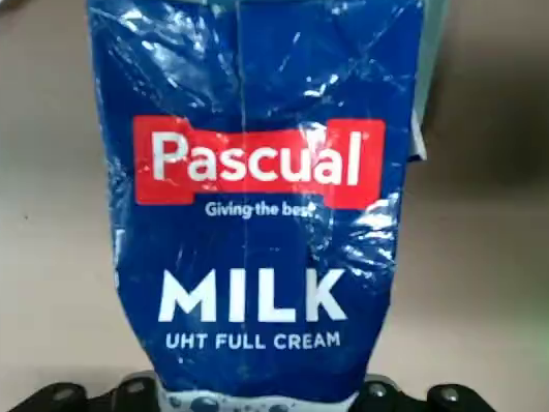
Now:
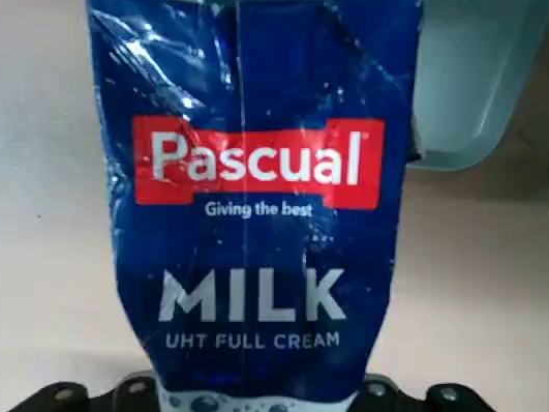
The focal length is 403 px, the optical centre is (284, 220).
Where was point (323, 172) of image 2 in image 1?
moved
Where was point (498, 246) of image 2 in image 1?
[433, 229]
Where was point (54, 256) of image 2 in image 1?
[37, 258]
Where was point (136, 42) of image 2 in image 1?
moved
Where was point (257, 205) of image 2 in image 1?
moved
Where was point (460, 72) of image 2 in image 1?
hidden
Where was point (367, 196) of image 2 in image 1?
moved
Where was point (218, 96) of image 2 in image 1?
moved
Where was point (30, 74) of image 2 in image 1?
[40, 84]
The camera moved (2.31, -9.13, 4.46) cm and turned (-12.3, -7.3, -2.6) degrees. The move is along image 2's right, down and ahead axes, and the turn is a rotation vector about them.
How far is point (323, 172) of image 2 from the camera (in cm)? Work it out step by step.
Same point in image 1: it moved, so can't triangulate
Estimated depth ≈ 7.0 cm
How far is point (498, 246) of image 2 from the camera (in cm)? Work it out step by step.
Same point in image 1: (433, 229)
Lens distortion: small
Without the rotation = (433, 229) rotated by (12.3, 7.3, 2.6) degrees = (499, 148)
Disparity in y = 148 - 246 = -98 px
Pixels from centre = 148 - 220 = -72 px
Depth = (focal length * move down - pixels from centre * move ahead) / disparity = (403 * (-9.13) - (-72) * 4.46) / (-98) = (-3679.39 - (-321.12)) / (-98) = -3358.27 / (-98) = 34.3 cm
